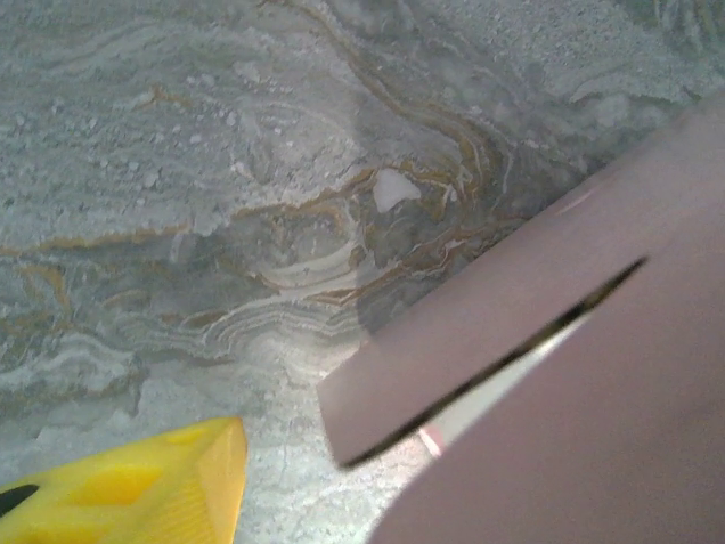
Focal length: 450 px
What is the depth value of the spot at pixel (421,163)?
a. 20cm
b. 11cm
a
I want to know how far the spot at pixel (459,98) is from the spot at pixel (506,138).
a. 6cm
b. 1cm
c. 3cm
d. 12cm
c
Give the 3D distance separating the spot at pixel (63,95) and the spot at pixel (421,163).
a. 27cm
b. 7cm
c. 51cm
d. 14cm
d
From where this photo was taken, how far away is the spot at pixel (554,120)?
a. 22cm
b. 49cm
a
